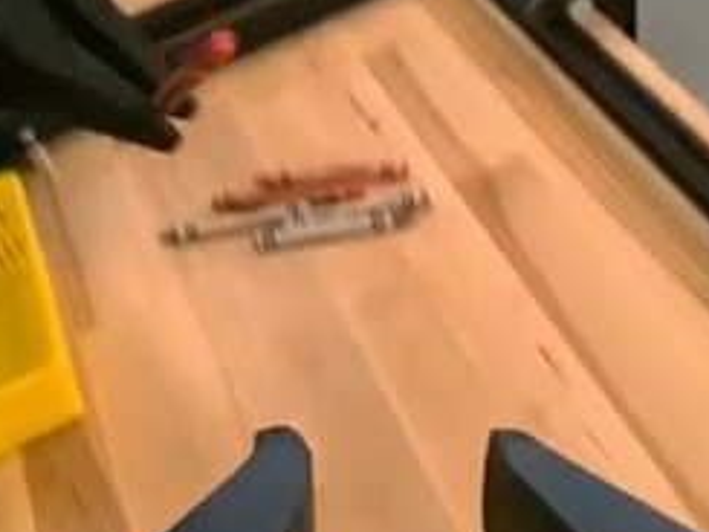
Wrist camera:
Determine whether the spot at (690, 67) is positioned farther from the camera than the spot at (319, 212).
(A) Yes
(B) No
(A)
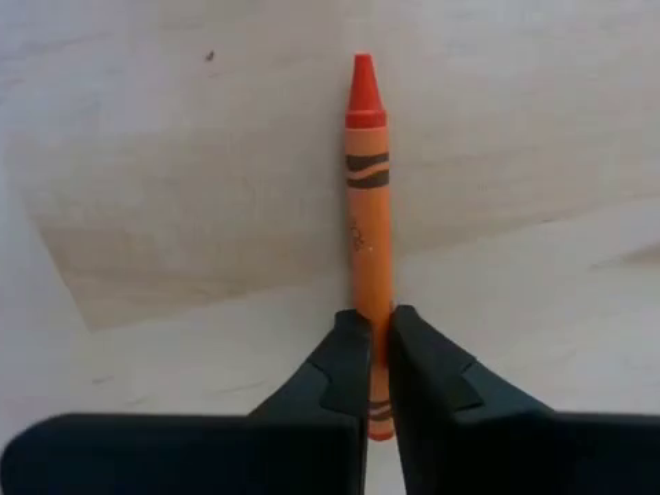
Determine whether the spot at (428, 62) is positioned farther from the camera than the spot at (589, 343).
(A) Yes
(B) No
(B)
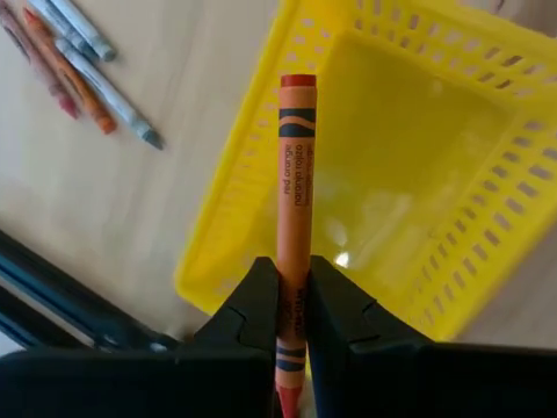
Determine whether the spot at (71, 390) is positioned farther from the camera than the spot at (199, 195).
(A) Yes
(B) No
(B)
